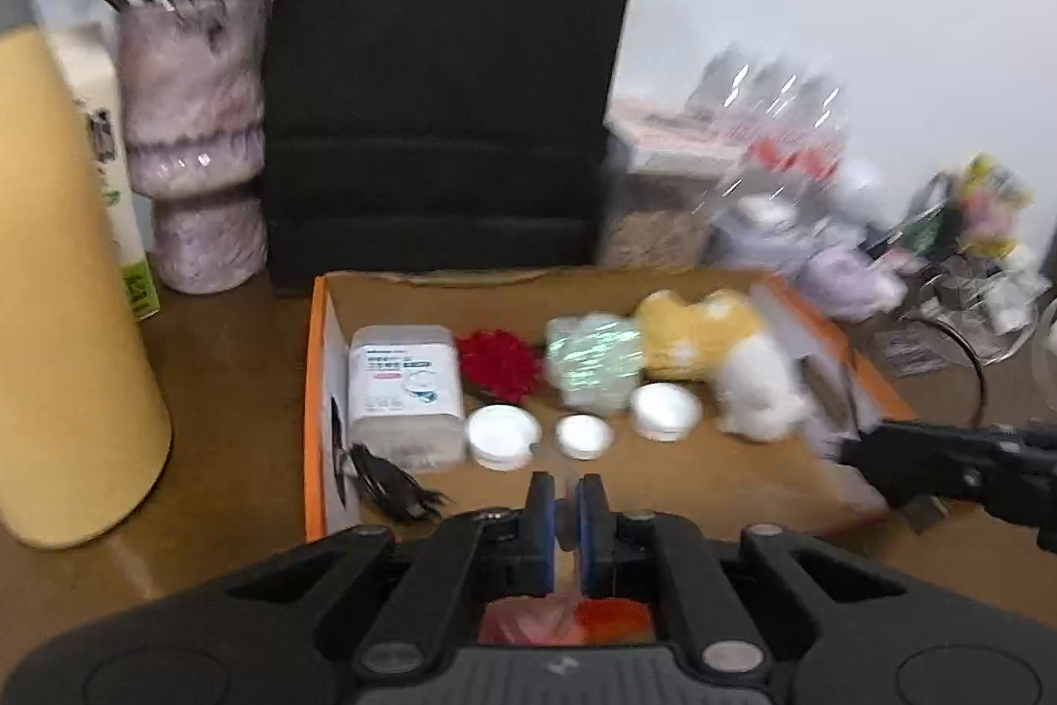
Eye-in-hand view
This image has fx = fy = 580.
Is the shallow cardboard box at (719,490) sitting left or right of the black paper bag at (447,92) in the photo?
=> right
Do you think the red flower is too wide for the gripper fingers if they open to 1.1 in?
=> yes
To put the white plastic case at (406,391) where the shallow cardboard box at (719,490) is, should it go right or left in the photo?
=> right
